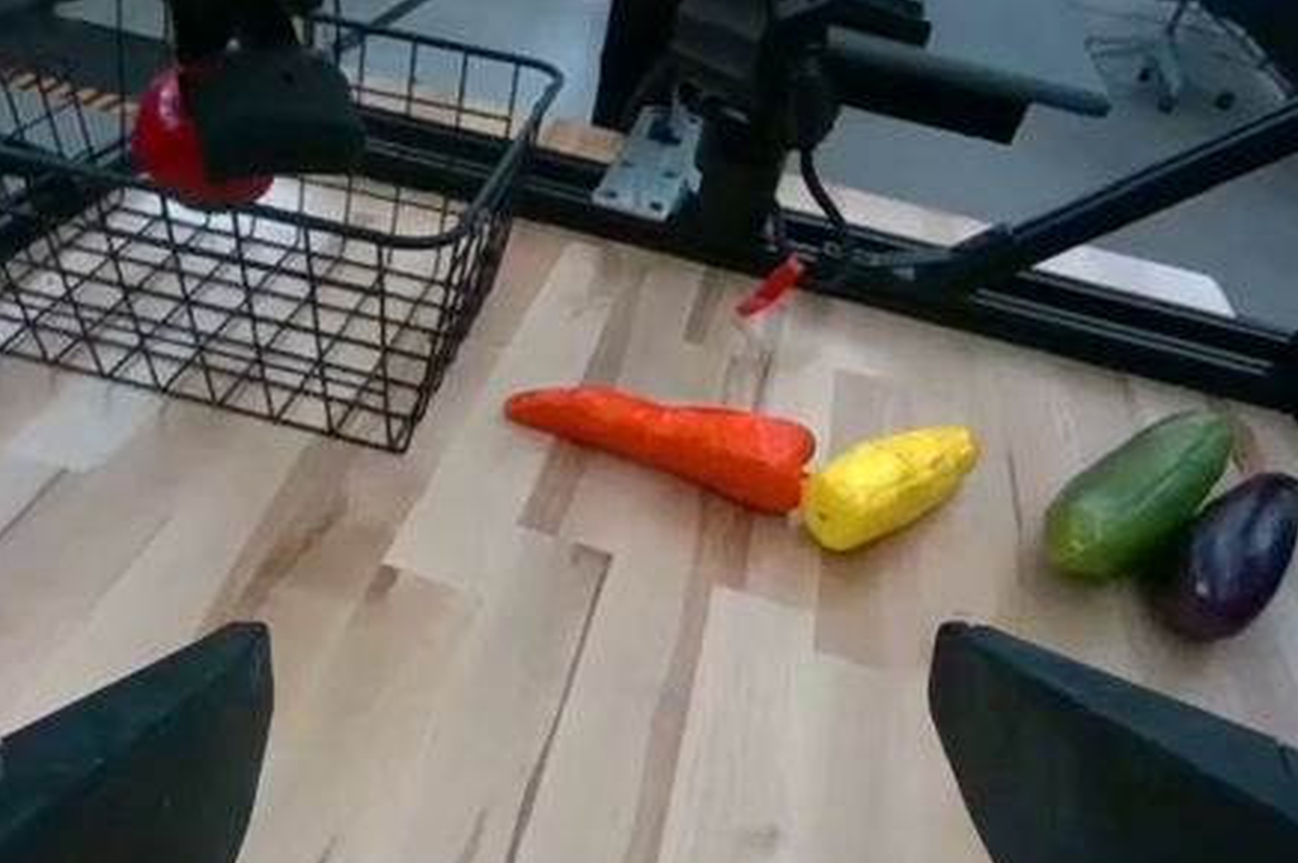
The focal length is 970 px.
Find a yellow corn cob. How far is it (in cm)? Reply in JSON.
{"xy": [900, 471], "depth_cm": 42.1}
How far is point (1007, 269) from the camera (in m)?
0.577
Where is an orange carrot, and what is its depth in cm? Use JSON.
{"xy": [727, 450], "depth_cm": 43.2}
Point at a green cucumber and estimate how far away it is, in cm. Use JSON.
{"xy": [1123, 504], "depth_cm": 42.4}
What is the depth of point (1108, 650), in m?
0.406
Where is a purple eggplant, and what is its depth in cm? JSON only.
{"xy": [1216, 575], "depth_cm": 40.4}
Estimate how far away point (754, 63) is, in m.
0.521
